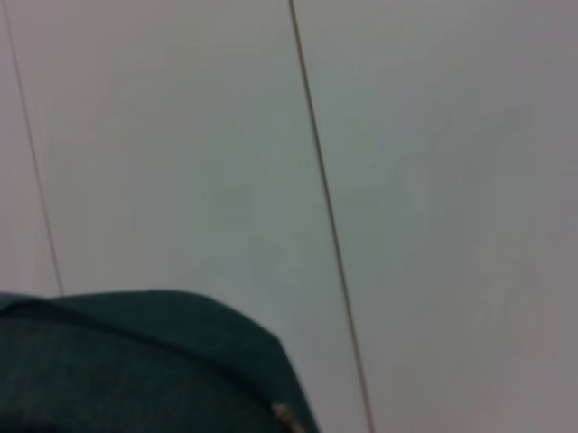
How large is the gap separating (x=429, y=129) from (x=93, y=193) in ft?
1.25

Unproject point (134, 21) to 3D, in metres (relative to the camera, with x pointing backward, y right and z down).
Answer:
(-0.553, -0.161, -0.198)

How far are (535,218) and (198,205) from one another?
12.10 inches

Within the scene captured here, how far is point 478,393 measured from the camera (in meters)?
0.43

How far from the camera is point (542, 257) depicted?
392mm

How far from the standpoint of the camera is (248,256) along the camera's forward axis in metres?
0.52

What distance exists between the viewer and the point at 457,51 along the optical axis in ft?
1.33

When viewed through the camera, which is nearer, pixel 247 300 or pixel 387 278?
pixel 387 278

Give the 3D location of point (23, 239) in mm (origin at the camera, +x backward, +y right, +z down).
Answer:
(-684, -336, 26)

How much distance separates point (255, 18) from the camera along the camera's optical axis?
0.48 metres

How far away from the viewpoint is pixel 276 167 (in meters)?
0.49

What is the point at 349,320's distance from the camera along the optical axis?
47.6 centimetres

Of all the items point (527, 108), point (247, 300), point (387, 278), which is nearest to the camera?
point (527, 108)

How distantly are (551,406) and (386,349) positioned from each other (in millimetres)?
127

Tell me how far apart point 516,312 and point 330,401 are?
7.30 inches

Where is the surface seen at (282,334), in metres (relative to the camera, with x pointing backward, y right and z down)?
(-0.514, -0.012, 0.109)

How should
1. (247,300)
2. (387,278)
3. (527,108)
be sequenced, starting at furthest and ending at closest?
(247,300), (387,278), (527,108)

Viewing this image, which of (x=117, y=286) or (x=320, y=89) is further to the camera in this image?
(x=117, y=286)

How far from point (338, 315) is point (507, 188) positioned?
178 millimetres

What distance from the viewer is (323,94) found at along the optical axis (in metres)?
0.46

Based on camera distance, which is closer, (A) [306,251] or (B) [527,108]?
(B) [527,108]

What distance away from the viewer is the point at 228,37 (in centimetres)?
50.1

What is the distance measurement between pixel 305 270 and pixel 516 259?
17.7cm
